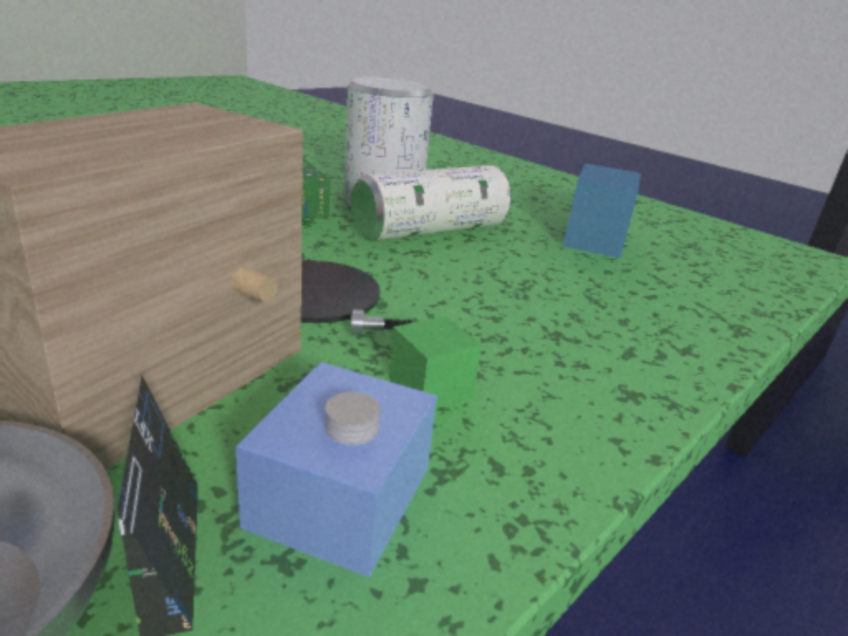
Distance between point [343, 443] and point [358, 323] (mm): 147
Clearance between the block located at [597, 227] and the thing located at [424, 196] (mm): 52
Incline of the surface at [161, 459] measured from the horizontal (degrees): 74
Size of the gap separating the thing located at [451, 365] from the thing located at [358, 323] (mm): 32
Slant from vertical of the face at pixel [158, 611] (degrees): 0
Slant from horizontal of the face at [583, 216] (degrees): 90
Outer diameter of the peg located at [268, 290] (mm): 12
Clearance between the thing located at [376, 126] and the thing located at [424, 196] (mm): 7
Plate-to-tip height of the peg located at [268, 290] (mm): 17
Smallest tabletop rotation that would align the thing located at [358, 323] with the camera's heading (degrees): 83
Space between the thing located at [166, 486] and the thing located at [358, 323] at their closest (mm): 137
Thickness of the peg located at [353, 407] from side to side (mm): 20
